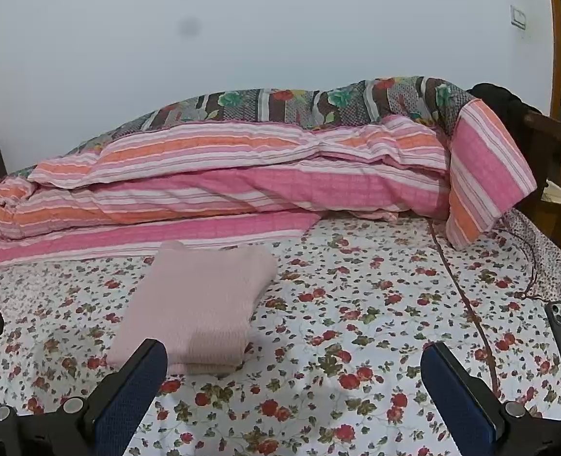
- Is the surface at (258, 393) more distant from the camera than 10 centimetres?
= yes
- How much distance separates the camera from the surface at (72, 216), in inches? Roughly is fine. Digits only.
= 25
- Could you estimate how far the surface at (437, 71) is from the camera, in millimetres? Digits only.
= 797
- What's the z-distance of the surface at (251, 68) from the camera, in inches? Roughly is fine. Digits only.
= 30
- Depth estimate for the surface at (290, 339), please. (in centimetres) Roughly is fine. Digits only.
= 36
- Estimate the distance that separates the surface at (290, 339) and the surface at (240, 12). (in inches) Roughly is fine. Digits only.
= 33
